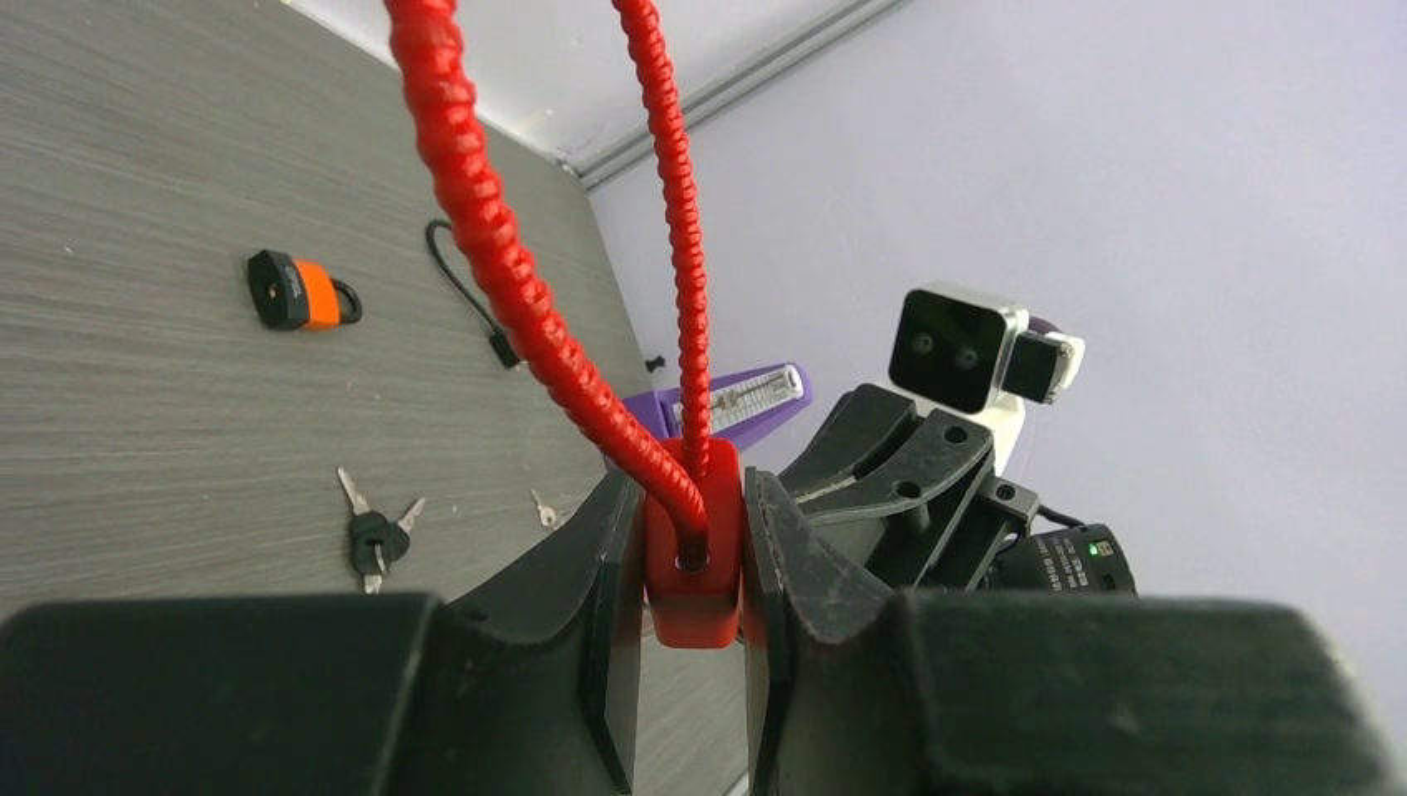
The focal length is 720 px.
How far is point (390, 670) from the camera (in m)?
0.035
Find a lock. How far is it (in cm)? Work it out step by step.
Position in the image: (306, 299)
Endpoints: (251, 289), (352, 289)
Span in the image = 352 - 251 = 101 px
True span: about 6.5 cm
Depth = focal length * true span / span in the image = 720 * 6.5 / 101 = 46.3 cm
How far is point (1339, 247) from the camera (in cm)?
65.2
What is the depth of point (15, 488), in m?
0.285
